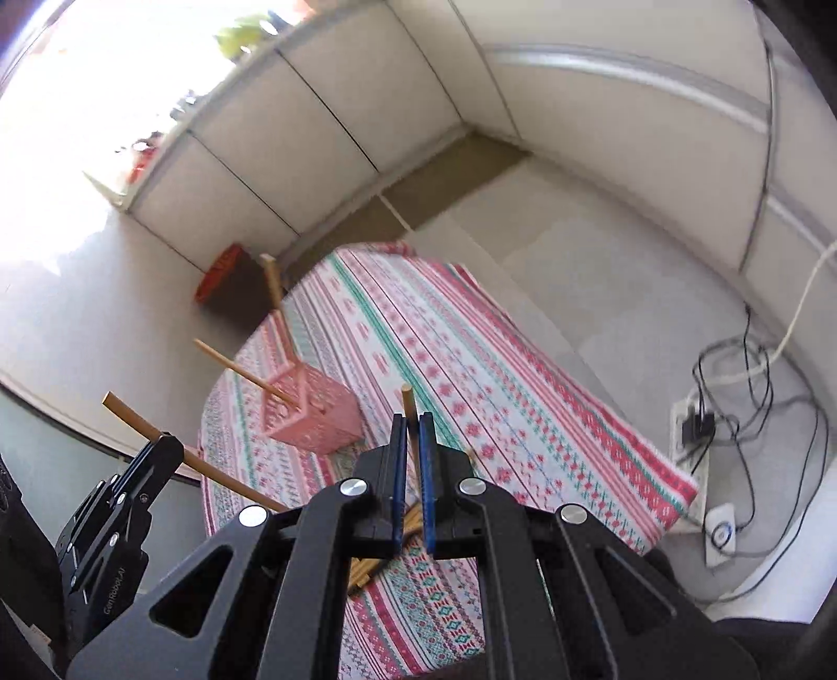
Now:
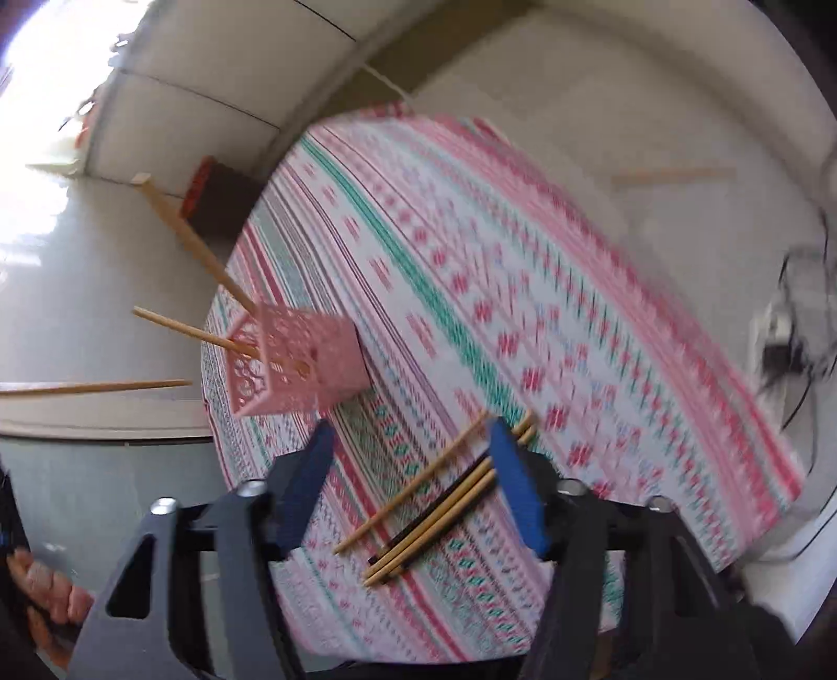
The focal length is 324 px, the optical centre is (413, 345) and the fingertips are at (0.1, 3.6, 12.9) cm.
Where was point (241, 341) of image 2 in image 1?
[276, 388]
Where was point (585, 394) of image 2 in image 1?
[506, 436]
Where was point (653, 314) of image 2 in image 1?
[550, 386]
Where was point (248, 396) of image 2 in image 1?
[273, 425]
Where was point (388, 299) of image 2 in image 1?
[383, 381]
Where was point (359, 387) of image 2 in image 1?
[354, 436]
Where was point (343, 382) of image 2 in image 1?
[345, 430]
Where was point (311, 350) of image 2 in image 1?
[328, 403]
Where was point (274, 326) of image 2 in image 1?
[309, 379]
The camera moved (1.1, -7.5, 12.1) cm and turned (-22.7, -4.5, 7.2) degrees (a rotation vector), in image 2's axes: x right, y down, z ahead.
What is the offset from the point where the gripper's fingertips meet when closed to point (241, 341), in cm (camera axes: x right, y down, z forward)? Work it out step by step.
Match in image 1: (276, 388)
Lens distortion: too large to triangulate
Depth by eye ~ 24.9 cm
Right of the camera ~ -14.6 cm
Down from the camera ~ -0.3 cm
From the fingertips = (right, down, depth) - fingertips = (-14.6, -0.3, 24.9) - (0.1, 3.6, 12.9) = (-14.7, -3.9, 12.0) cm
If I closed now, would that point be between the fingertips? no
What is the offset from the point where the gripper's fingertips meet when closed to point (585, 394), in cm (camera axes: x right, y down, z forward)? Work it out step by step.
Match in image 1: (506, 436)
Lens distortion: noticeable, but triangulation still works here
Corrected for the turn = (506, 436) rotated by (22.7, 4.5, -7.2) degrees = (535, 292)
Shift in y = 292 - 394 = -102 px
Pixels from centre = 292 - 345 = -53 px
Depth = (focal length * move down - pixels from centre * move ahead) / shift = (324 * (-7.5) - (-53) * 12.1) / (-102) = (-2430 - (-641.3)) / (-102) = -1788.7 / (-102) = 17.5 cm
Right of the camera ~ 10.5 cm
Down from the camera ~ 3.0 cm
From the fingertips = (right, down, depth) - fingertips = (10.5, 3.0, 17.5) - (0.1, 3.6, 12.9) = (10.4, -0.6, 4.6) cm
If I closed now, would that point be between the fingertips? no
